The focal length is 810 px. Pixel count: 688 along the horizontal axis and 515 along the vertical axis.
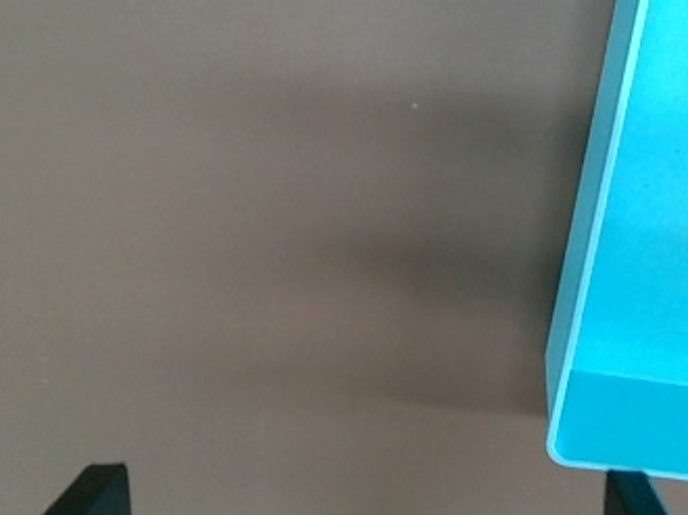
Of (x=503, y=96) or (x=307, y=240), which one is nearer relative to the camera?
(x=503, y=96)

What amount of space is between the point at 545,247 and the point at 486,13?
0.514 feet

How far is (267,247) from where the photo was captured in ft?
1.80

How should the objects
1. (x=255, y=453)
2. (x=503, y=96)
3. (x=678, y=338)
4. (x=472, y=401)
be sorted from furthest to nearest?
(x=255, y=453), (x=472, y=401), (x=678, y=338), (x=503, y=96)

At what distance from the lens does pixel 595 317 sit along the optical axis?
53.6 centimetres

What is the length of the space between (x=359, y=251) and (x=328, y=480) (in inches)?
7.17

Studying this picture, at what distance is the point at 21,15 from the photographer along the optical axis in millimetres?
514

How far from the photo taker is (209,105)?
0.52 m

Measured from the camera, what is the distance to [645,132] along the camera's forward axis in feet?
1.60

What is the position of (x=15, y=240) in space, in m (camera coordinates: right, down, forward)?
(-0.221, -0.012, 0.571)

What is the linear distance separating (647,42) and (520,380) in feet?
0.80

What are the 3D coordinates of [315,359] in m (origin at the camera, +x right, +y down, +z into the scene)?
(-0.018, 0.070, 0.575)

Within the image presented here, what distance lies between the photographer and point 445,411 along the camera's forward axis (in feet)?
1.89

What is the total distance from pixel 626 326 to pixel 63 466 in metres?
0.42

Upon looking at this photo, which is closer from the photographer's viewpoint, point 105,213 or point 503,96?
point 503,96

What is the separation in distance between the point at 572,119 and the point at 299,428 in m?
0.29

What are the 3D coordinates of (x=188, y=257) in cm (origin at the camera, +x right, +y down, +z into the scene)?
(-10.3, -0.1, 55.9)

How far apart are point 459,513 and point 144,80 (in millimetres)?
380

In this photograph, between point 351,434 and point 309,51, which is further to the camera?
point 351,434

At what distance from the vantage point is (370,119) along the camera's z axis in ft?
1.67

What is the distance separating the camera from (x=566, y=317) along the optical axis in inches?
18.55

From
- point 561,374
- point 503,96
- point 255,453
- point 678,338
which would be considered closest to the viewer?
point 561,374

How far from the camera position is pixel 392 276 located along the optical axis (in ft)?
1.79
